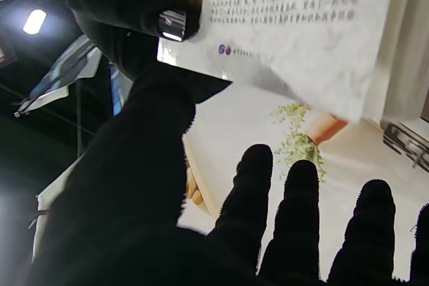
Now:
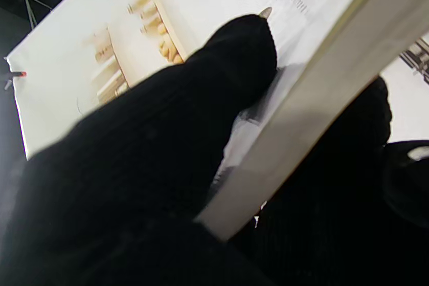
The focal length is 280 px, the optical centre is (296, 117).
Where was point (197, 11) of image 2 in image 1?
[220, 144]
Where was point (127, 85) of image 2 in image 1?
hidden
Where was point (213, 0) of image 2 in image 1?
[236, 133]
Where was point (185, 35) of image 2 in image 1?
[206, 168]
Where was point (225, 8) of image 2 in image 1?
[247, 140]
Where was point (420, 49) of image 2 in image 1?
out of view
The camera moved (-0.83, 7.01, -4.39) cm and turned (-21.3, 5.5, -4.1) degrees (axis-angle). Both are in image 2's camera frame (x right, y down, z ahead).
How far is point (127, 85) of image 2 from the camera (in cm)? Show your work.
Same point in image 1: hidden, so can't triangulate
Depth ≈ 82.7 cm
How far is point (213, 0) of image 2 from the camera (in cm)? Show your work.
Same point in image 1: (236, 133)
Lens distortion: small
Without the rotation = (236, 133) rotated by (21.3, -5.5, 4.1) degrees = (206, 19)
Parallax in y = 19 - 0 = 19 px
Pixels from centre = 19 - 117 = -98 px
Depth = (focal length · move down - pixels from centre · move ahead) / parallax = (280 · 7.01 - (-98) · (-4.39)) / 19 = (1962.8 - 430.22) / 19 = 1532.58 / 19 = 80.7 cm
